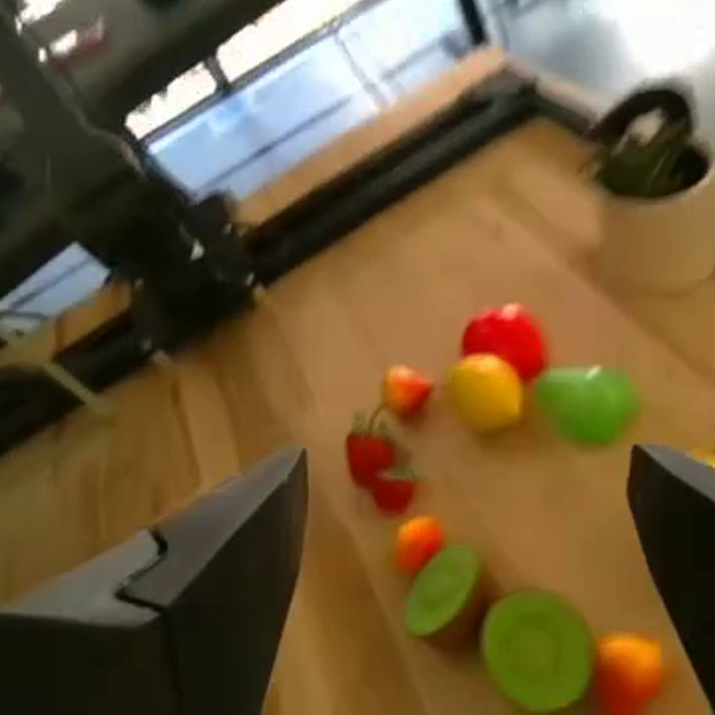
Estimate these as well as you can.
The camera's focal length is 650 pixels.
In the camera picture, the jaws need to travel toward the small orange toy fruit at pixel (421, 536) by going down.
